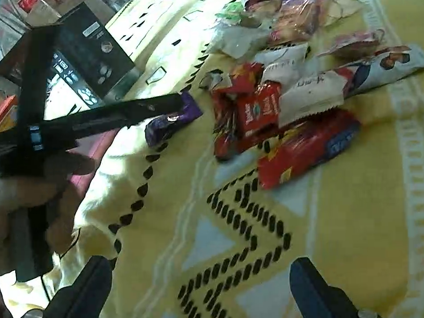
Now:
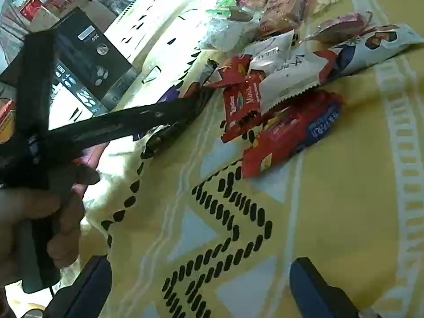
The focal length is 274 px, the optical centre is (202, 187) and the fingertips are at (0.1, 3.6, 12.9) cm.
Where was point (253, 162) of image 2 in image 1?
[270, 174]
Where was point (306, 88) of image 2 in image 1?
[329, 108]
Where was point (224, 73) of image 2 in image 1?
[235, 80]
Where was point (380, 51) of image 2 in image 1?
[393, 72]
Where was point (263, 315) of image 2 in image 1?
out of view
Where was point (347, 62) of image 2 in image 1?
[362, 80]
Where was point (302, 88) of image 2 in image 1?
[325, 106]
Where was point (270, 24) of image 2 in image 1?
[282, 34]
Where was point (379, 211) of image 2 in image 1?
[391, 227]
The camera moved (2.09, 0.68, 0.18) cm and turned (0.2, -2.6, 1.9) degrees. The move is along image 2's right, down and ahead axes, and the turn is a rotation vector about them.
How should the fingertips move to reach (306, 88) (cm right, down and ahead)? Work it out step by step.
In image 1: (329, 108)
Lens distortion: too large to triangulate
Depth by eye ≈ 14.3 cm
Right of the camera ≈ 6.0 cm
Down from the camera ≈ -5.7 cm
Offset = (right, down, depth) - fingertips = (6.0, -5.7, 14.3) - (0.1, 3.6, 12.9) = (5.9, -9.3, 1.4) cm
Would closing now pinch that exact spot? no
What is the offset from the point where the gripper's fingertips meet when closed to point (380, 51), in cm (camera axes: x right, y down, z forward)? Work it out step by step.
In image 1: (393, 72)
Lens distortion: too large to triangulate
Depth by eye ≈ 15.1 cm
Right of the camera ≈ 13.1 cm
Down from the camera ≈ -10.0 cm
Offset = (right, down, depth) - fingertips = (13.1, -10.0, 15.1) - (0.1, 3.6, 12.9) = (13.0, -13.6, 2.2) cm
Would closing now pinch that exact spot? no
